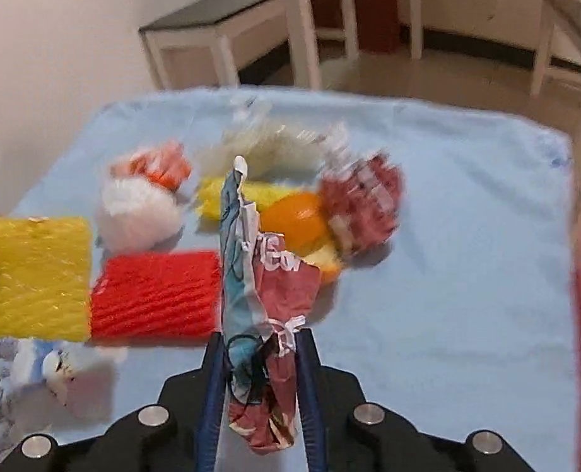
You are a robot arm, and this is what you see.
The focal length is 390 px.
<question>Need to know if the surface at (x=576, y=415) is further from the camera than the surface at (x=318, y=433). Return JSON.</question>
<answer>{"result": true}</answer>
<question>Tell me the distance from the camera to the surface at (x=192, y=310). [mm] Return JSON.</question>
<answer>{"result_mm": 213}</answer>
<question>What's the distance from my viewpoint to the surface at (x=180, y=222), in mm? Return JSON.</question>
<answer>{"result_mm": 283}</answer>
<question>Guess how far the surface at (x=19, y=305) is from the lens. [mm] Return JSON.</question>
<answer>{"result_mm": 143}</answer>
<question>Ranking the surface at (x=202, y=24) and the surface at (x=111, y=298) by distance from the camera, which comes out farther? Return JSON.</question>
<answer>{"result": "surface at (x=202, y=24)"}</answer>
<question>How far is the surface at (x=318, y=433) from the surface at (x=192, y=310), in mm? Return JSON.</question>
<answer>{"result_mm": 149}</answer>
